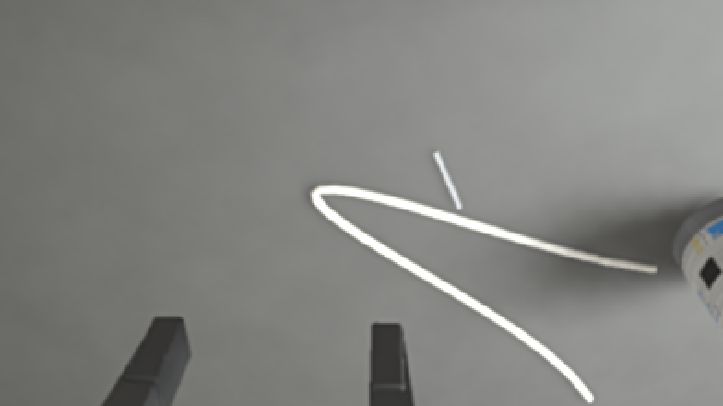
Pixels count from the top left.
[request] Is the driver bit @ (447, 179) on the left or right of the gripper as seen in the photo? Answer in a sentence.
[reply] I'm going with right.
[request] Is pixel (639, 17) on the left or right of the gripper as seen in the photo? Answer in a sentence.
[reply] I'm going with right.
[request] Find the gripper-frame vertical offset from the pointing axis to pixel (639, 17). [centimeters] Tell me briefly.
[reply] 3.1 centimeters up relative to the gripper axis.
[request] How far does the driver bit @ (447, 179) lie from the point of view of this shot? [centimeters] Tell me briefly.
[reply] Depth: 35.2 centimeters.
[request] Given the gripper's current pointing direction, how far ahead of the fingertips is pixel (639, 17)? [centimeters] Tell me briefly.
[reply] About 20.7 centimeters along the axis.
